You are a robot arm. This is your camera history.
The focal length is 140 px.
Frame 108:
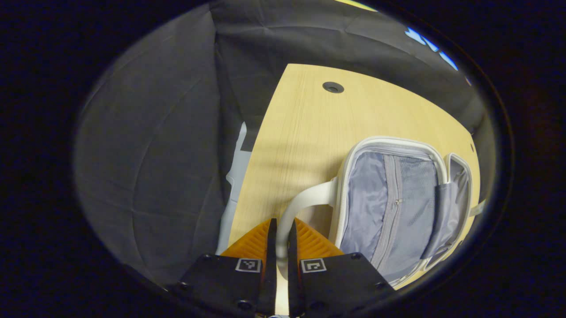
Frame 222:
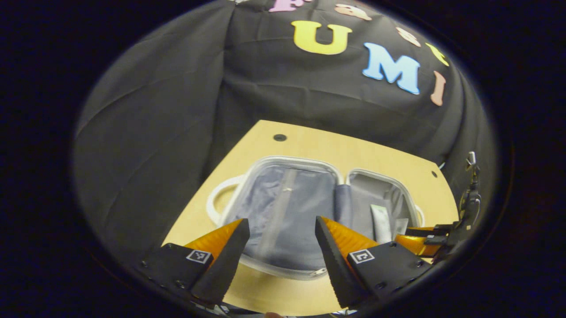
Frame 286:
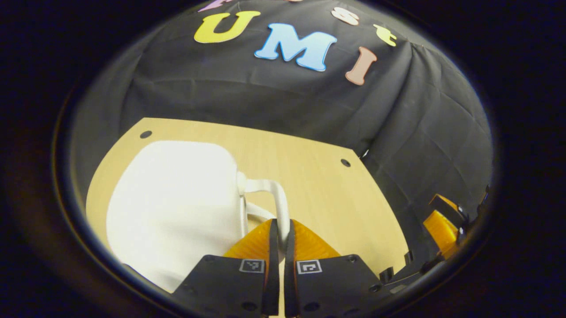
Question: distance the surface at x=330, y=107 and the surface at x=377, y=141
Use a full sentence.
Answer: As the crow flies, the surface at x=330, y=107 to the surface at x=377, y=141 is 53.4cm.

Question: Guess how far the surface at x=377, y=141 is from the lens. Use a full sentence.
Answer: The z-distance from the camera to the surface at x=377, y=141 is 94.1cm.

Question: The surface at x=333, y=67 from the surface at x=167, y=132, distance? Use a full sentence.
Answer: As the crow flies, the surface at x=333, y=67 to the surface at x=167, y=132 is 90.2cm.

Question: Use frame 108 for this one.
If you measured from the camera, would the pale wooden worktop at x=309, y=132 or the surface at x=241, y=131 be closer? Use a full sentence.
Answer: In the comparison between the pale wooden worktop at x=309, y=132 and the surface at x=241, y=131, the closer to the camera is the pale wooden worktop at x=309, y=132.

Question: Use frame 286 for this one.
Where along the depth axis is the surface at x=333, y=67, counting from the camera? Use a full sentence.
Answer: The depth at the surface at x=333, y=67 is 59.6cm.

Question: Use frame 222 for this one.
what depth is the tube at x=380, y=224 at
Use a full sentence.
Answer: The depth at the tube at x=380, y=224 is 27.0cm.

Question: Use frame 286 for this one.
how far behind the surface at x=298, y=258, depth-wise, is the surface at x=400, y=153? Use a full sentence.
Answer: The surface at x=400, y=153 is farther from the camera than the surface at x=298, y=258 by 68.1cm.

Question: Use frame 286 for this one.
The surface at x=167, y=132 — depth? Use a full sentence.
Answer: The image puts the surface at x=167, y=132 at a depth of 41.0cm.

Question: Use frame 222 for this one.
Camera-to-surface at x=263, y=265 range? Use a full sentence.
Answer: Along the camera's viewing axis, the surface at x=263, y=265 is 17.5cm out.

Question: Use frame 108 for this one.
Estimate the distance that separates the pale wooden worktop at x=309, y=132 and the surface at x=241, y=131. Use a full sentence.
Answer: Taking depth into account, the pale wooden worktop at x=309, y=132 and the surface at x=241, y=131 are 87.1cm apart.

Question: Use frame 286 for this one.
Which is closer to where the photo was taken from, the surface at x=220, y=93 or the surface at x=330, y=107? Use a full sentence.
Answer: Of the surface at x=220, y=93 and the surface at x=330, y=107, the lower depth value goes to the surface at x=220, y=93.

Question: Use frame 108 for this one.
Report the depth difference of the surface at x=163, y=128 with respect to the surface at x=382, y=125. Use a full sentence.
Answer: From the camera, the surface at x=163, y=128 is more distant than the surface at x=382, y=125 by 12.0cm.

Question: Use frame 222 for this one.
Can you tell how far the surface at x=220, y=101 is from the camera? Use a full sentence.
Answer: Looking through the camera, the surface at x=220, y=101 is about 92.2cm away.

